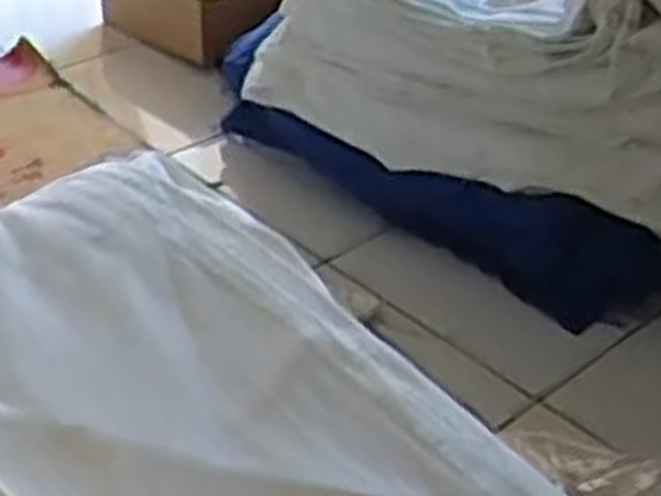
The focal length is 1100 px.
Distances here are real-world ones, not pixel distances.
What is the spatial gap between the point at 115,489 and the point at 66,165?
98.5 centimetres

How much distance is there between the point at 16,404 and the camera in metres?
0.53

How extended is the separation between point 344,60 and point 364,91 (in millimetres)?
43

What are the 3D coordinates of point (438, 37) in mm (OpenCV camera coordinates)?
(120, -238, 1251)

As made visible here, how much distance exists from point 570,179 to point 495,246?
132 mm

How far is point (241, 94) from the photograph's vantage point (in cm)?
149.0

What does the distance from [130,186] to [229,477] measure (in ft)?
0.71

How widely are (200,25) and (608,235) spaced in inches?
27.42

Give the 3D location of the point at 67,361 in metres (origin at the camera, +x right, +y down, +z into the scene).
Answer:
(-0.135, 0.058, 0.557)

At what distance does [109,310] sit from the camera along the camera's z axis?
0.59 metres

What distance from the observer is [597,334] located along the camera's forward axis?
1.32 metres

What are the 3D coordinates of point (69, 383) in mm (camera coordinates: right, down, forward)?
(-132, 68, 547)

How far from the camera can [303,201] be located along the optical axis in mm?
1533

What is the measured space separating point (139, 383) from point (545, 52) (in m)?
0.75

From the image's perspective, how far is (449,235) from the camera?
1.36m

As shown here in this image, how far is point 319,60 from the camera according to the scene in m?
1.33

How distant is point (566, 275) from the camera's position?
1306 mm

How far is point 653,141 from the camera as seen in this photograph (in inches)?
46.14
